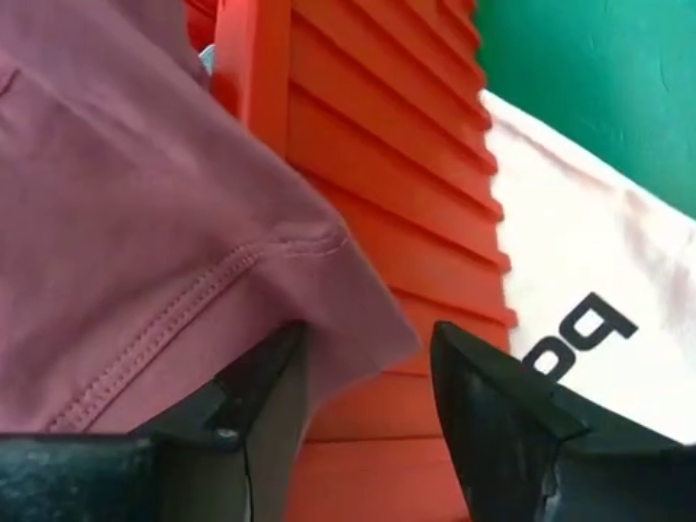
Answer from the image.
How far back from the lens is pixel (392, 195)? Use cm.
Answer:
18.9 cm
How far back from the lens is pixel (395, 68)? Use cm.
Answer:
21.3 cm
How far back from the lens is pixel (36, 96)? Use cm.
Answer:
10.0 cm
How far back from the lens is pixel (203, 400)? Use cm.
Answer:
6.7 cm
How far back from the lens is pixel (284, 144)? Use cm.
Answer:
12.9 cm
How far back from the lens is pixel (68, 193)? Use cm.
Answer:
10.3 cm
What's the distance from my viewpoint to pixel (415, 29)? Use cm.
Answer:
24.1 cm
